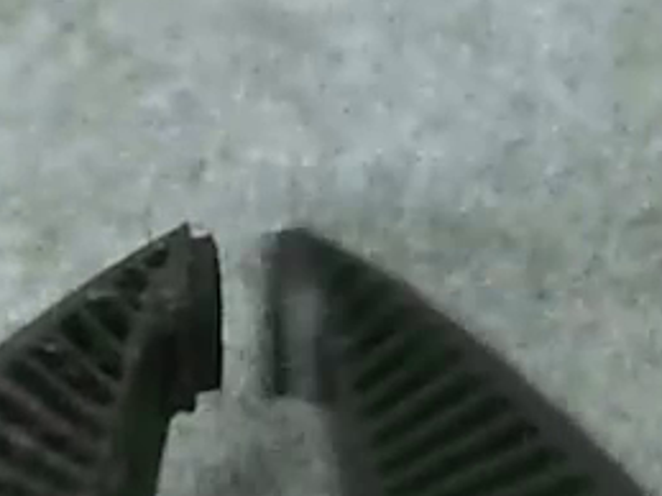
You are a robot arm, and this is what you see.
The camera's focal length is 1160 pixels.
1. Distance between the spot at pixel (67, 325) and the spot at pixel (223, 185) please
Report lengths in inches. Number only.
1.3
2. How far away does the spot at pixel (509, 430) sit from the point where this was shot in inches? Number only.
4.0
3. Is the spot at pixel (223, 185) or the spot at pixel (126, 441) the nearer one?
spot at pixel (126, 441)
